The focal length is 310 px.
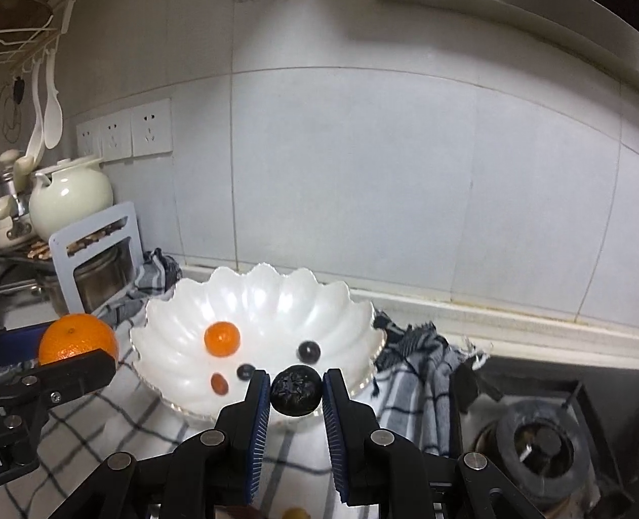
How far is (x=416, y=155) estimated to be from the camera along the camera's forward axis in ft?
1.23

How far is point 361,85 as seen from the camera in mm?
355

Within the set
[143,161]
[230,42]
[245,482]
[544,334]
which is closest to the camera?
[245,482]

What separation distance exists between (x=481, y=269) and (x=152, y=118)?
0.56 meters

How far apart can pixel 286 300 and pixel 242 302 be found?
63 mm

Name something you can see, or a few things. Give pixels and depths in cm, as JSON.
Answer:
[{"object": "grey slotted rack", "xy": [98, 260], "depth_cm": 40.6}, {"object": "small smooth orange kumquat-like fruit", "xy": [221, 340], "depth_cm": 34.8}, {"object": "small wrinkled black round fruit", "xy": [295, 392], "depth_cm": 11.1}, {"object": "reddish oval fruit", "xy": [218, 384], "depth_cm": 30.1}, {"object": "black gas stove", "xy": [539, 447], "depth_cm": 19.2}, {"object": "cream ceramic pot", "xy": [71, 197], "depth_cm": 35.5}]

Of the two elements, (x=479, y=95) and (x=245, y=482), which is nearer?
(x=245, y=482)

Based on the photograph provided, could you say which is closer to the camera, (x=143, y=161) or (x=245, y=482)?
(x=245, y=482)

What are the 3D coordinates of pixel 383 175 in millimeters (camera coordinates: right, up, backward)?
(84, 111, -397)

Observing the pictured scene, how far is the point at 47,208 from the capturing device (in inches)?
13.20

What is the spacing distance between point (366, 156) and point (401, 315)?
23.3 cm

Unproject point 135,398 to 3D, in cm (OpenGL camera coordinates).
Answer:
(-20.6, -15.3, -28.1)

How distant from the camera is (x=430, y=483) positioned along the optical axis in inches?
2.34

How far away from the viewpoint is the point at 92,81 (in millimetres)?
403

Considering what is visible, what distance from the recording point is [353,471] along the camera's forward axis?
66 mm

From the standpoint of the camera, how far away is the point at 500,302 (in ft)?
1.39

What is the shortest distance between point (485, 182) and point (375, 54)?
8.54 inches

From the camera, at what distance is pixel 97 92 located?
41.2 centimetres
